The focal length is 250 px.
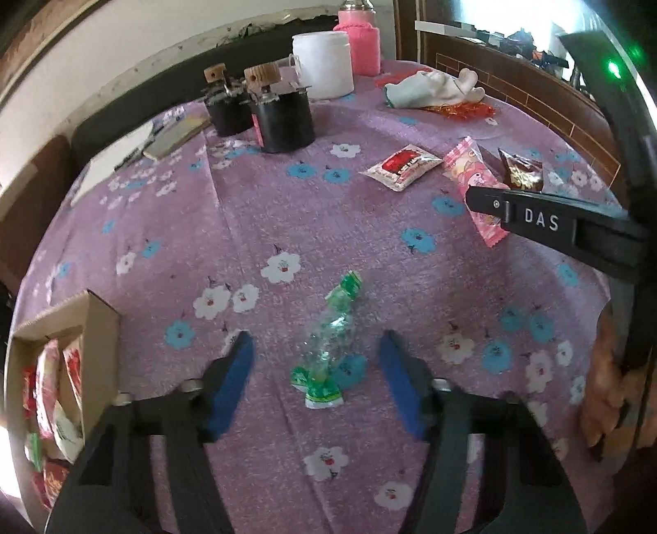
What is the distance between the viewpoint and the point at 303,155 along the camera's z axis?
219 millimetres

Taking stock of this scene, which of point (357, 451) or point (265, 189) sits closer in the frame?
point (357, 451)

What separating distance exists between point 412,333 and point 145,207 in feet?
0.888

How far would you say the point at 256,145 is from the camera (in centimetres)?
24.1

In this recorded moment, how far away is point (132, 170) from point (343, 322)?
0.395 m

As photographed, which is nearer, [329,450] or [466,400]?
[466,400]

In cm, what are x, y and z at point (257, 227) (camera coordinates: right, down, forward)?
(-4.2, -3.0, 17.7)

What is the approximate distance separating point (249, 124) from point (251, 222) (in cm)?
18.3

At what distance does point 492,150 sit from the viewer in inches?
8.03

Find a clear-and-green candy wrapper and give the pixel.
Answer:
[329,341]

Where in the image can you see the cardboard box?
(99, 325)

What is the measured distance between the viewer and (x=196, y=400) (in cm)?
6.6

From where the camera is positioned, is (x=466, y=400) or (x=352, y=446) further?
(x=352, y=446)

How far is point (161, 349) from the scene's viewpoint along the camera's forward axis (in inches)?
5.25

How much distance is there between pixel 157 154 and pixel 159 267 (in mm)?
235

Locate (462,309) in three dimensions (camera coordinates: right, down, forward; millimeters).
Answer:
(83, 23, 125)

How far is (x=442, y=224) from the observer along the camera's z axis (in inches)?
6.25

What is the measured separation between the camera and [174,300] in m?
0.152

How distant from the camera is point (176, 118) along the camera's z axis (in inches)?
14.37
